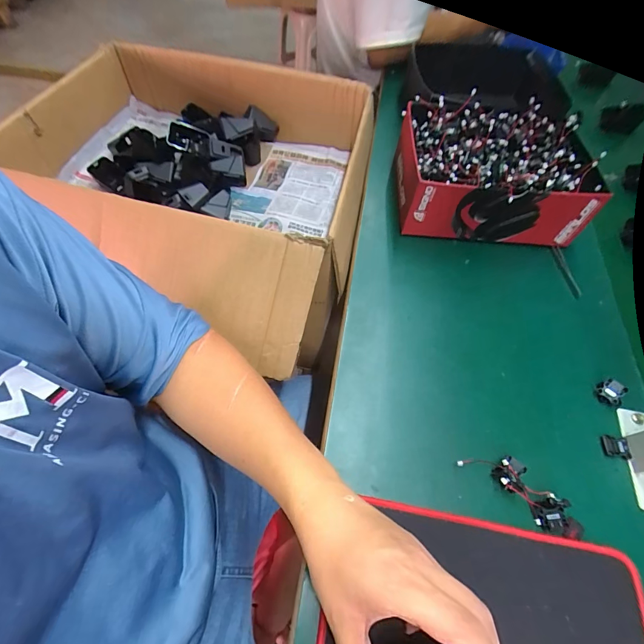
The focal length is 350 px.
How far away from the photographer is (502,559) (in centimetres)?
31.3

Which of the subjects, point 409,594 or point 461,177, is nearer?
point 409,594

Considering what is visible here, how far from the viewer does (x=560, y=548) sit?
1.034ft

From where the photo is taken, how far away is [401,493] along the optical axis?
337 millimetres

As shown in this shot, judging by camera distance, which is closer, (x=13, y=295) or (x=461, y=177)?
(x=13, y=295)

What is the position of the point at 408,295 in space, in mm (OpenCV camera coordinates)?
(112, -35, 458)

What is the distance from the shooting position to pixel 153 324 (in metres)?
0.322

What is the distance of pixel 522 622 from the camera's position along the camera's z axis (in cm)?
29.3

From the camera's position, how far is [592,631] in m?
0.286

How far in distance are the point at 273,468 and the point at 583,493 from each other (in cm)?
30.1

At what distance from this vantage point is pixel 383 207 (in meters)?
0.533

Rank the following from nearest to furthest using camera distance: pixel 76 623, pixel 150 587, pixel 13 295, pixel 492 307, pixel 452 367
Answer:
pixel 13 295
pixel 76 623
pixel 150 587
pixel 452 367
pixel 492 307

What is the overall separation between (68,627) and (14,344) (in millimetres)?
210

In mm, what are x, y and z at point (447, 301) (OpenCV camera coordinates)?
(161, -26, 453)

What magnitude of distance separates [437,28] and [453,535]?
2.683 ft

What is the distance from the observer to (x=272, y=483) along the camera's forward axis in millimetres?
301

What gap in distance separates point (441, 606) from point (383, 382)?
0.205m

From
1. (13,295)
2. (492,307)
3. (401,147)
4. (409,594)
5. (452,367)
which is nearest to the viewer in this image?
(13,295)

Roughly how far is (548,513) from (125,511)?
14.71 inches

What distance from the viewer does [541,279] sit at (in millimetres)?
472

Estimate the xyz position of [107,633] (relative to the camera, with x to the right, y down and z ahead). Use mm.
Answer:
(-169, 245, 275)

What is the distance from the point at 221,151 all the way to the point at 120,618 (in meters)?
0.613

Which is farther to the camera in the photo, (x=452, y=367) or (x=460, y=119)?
(x=460, y=119)
